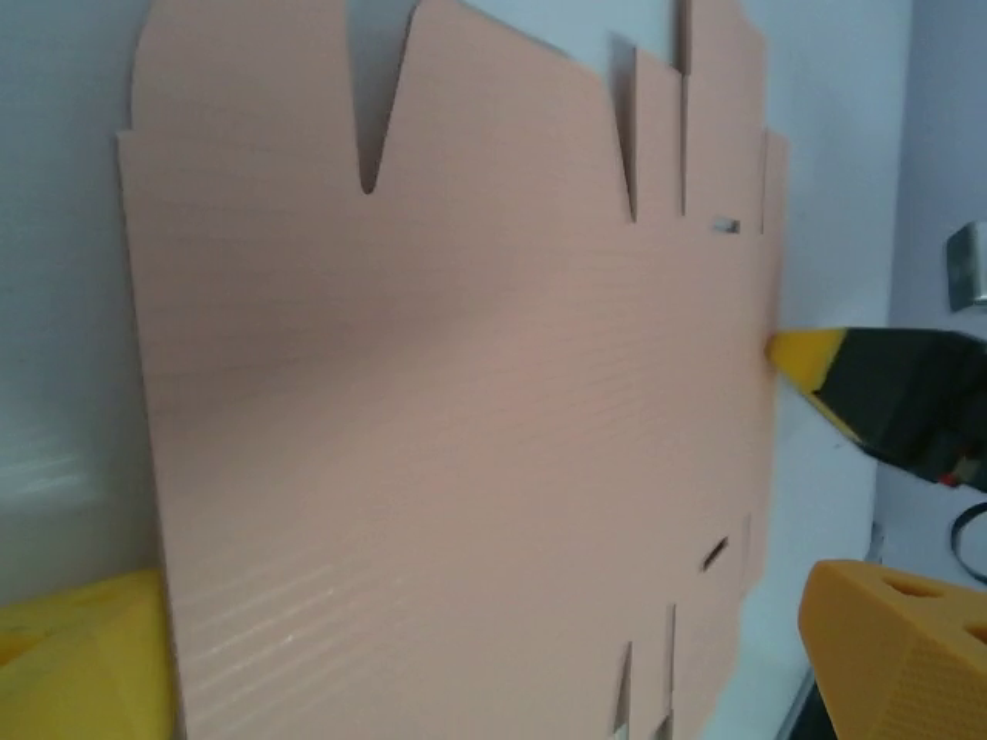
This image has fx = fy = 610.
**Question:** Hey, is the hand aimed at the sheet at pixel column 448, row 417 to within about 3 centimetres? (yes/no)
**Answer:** yes

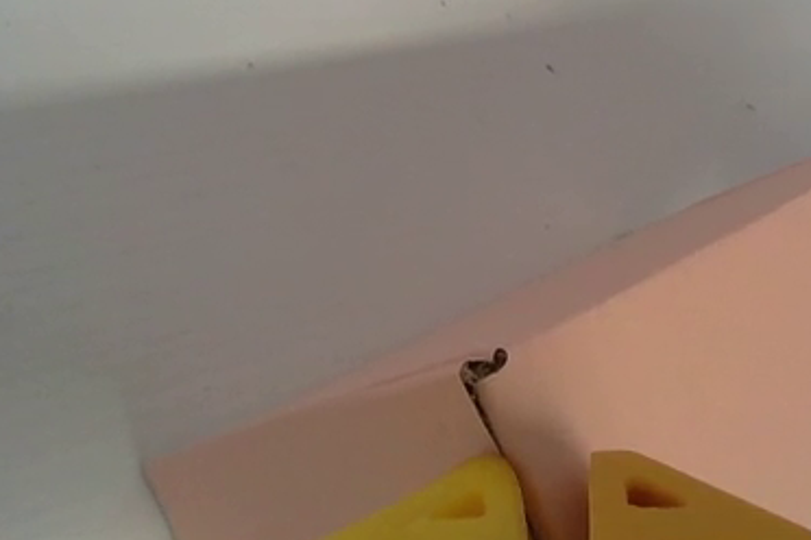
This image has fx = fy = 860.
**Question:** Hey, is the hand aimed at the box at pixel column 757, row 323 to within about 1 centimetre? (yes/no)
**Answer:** no

